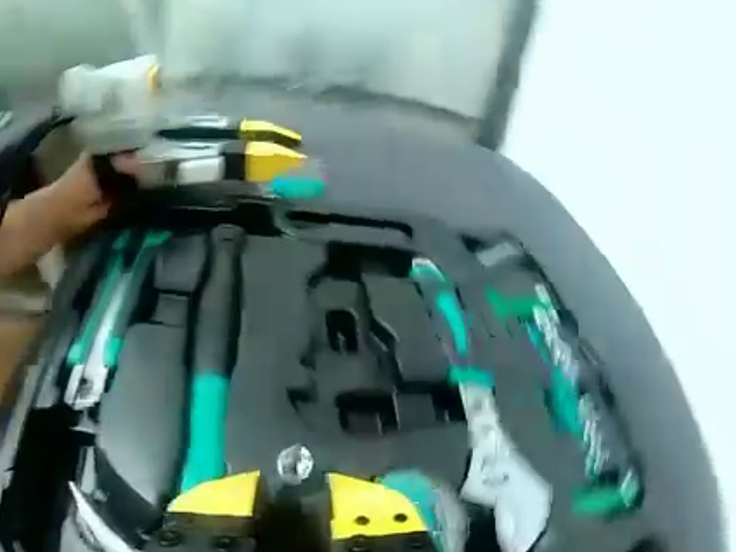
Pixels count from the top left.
1. Depth to the open toolbox at 7,466, please. [centimetres] Digits only.
7.9
2. Between the surface at 326,326 and the surface at 513,253, which is further from where the shot was taken?
surface at 513,253
3. Judging from the image, how far is the surface at 326,326 from the open toolbox at 7,466 in centimetres? Digits only.
18.5
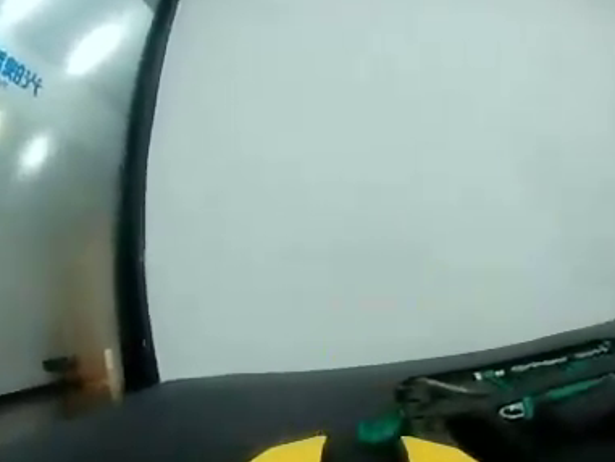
4. Depth to the white wall at 418,142, please. [centimetres] Digits only.
64.6
5. Between the surface at 380,215 and the toolbox at 598,383, which is further from where the shot was taken?
surface at 380,215
6. Judging from the image, how far is the surface at 380,215 from the white wall at 418,142 in centimetres? Digits only.
17.3
